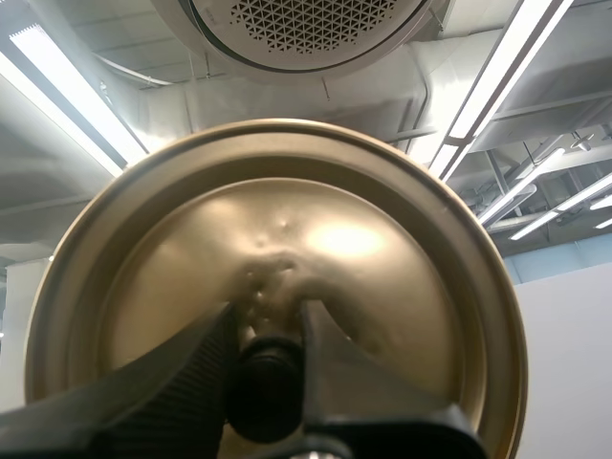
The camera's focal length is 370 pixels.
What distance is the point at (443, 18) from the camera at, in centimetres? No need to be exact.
Somewhere near 219 centimetres.
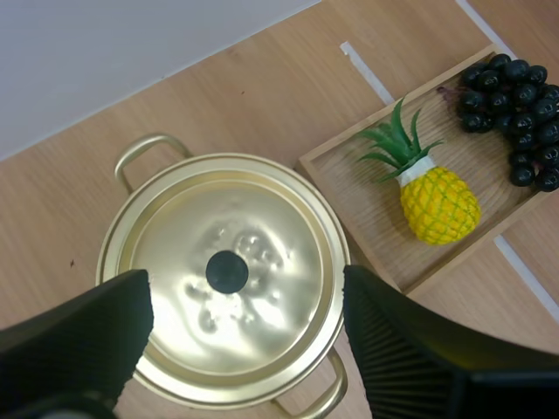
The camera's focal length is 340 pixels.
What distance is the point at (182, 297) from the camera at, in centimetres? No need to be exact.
Somewhere near 22 centimetres.
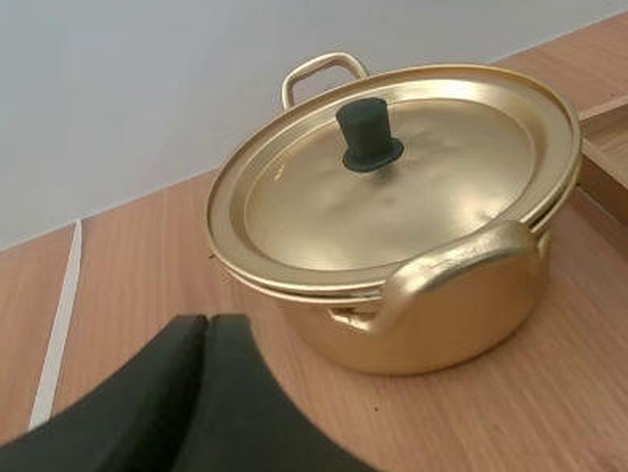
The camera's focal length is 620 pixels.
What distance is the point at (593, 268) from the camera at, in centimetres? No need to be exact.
Somewhere near 30 centimetres.
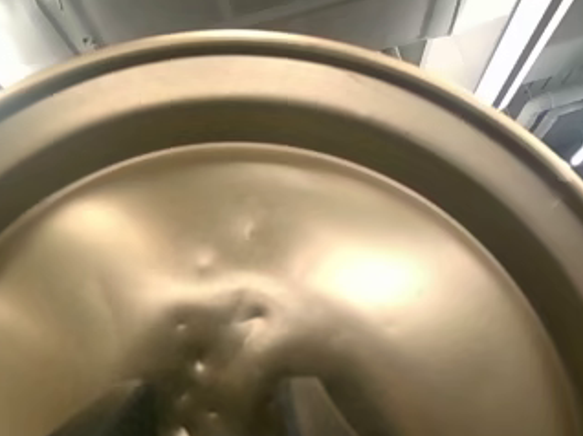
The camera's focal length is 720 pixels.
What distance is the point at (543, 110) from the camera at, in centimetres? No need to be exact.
Somewhere near 494 centimetres.
